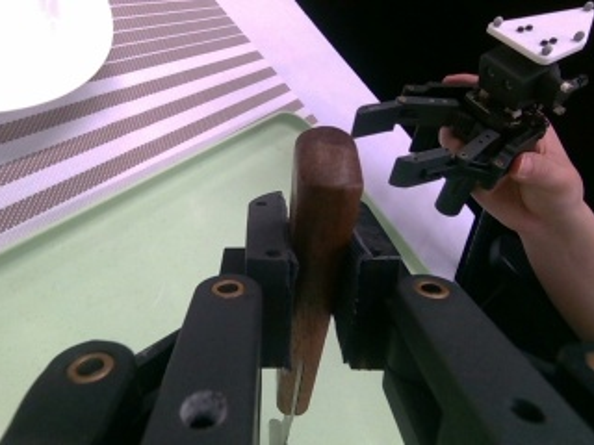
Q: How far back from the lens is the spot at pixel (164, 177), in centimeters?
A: 26.1 centimeters
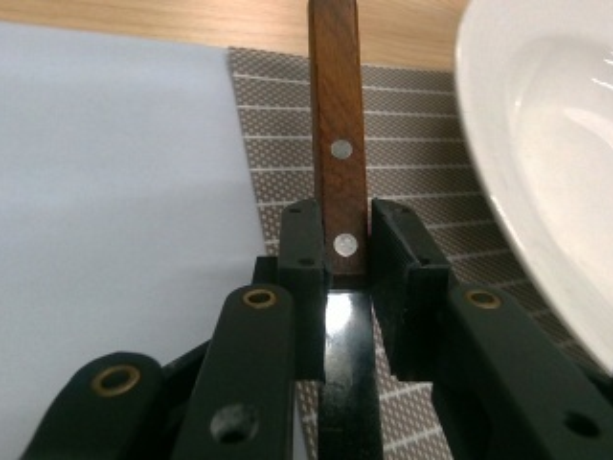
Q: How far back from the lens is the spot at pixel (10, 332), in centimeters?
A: 9.7 centimeters
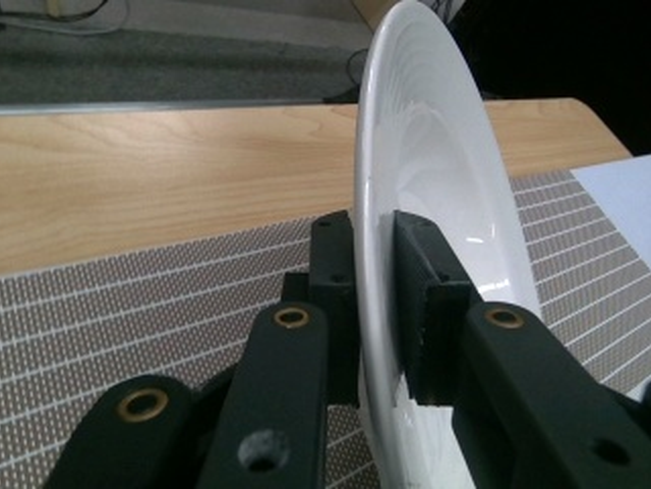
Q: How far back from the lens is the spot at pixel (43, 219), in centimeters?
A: 19.9 centimeters
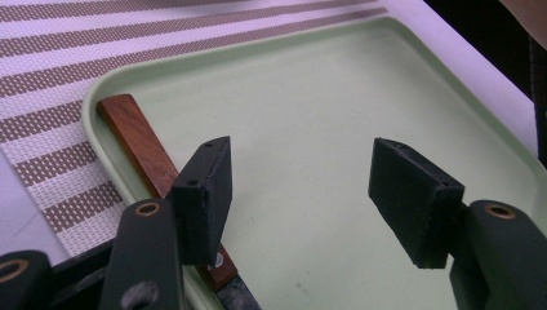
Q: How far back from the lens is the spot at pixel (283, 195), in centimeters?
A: 15.8 centimeters
